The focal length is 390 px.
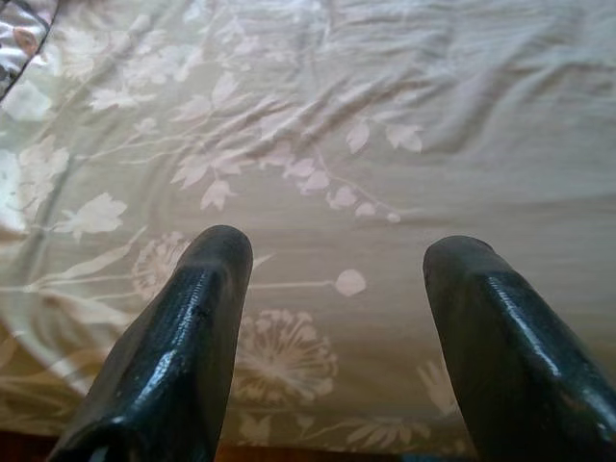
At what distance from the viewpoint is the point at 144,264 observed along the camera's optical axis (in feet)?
1.024

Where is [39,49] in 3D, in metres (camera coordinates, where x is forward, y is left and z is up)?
(0.451, 0.312, 0.211)

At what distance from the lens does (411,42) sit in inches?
16.35

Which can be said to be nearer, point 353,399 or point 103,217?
point 353,399

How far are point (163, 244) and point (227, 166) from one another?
91 millimetres

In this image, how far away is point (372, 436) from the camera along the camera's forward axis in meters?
0.352

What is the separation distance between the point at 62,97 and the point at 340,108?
297 mm

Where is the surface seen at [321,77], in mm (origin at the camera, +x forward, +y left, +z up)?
(400, -15, 158)

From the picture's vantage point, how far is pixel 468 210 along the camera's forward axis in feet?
1.008

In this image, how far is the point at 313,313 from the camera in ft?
0.933

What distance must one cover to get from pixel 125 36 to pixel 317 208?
339 millimetres

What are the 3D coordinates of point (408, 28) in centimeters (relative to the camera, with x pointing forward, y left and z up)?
(42.8, -11.3, 22.5)

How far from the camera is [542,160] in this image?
1.062ft

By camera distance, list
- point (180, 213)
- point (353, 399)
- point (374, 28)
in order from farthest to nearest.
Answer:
point (374, 28) → point (180, 213) → point (353, 399)

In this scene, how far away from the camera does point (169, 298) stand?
6.6 cm

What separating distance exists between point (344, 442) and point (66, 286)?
27.9cm

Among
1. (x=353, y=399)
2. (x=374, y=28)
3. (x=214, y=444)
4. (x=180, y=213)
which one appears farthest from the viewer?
(x=374, y=28)

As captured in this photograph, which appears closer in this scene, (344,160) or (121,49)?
(344,160)

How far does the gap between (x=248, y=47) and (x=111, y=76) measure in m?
0.155

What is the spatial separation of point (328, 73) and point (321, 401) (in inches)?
12.33

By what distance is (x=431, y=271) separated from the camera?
100 millimetres

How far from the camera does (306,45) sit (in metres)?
0.429

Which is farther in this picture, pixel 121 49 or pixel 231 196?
pixel 121 49
